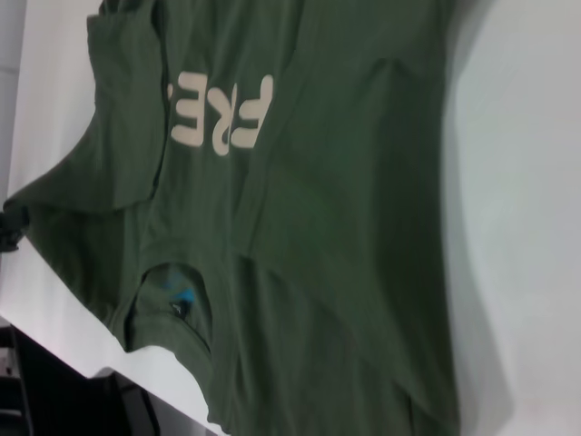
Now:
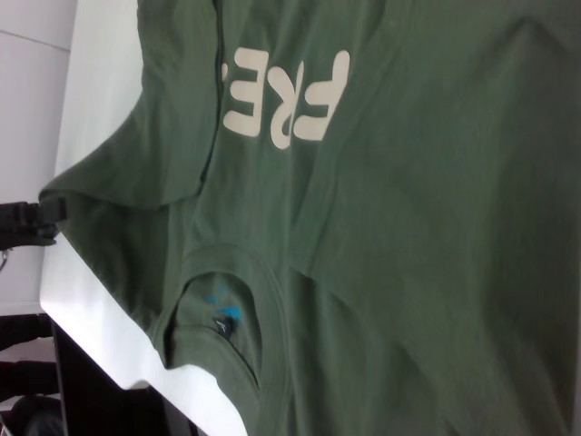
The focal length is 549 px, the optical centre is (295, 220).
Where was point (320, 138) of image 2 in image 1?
[253, 146]
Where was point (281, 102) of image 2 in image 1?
[220, 116]
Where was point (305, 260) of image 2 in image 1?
[244, 244]
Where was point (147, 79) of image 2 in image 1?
[100, 99]
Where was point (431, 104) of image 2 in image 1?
[333, 117]
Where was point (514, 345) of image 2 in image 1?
[394, 291]
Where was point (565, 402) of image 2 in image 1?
[430, 328]
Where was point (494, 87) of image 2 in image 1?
[374, 105]
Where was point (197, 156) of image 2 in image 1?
[149, 164]
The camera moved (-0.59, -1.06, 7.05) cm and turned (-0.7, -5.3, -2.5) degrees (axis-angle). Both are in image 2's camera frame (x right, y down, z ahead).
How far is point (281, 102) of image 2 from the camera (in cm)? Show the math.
Match in image 1: (220, 116)
Lens distortion: small
Without the rotation = (220, 116) rotated by (0.7, 5.3, 2.5) degrees = (276, 108)
Disparity in y = 108 − 102 = 6 px, too small to triangulate
Depth by eye ≈ 34.0 cm
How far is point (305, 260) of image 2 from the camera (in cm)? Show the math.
Match in image 1: (244, 244)
Lens distortion: small
Without the rotation = (244, 244) rotated by (0.7, 5.3, 2.5) degrees = (294, 236)
Disparity in y = 236 − 260 = -24 px
Pixels from centre = 236 − 220 = 16 px
Depth = (focal length × move down − pixels from centre × move ahead) ÷ disparity = (549 × (-1.06) − 16 × 7.05) ÷ (-24) = (-581.94 − 112.8) ÷ (-24) = -694.74 ÷ (-24) = 28.9 cm
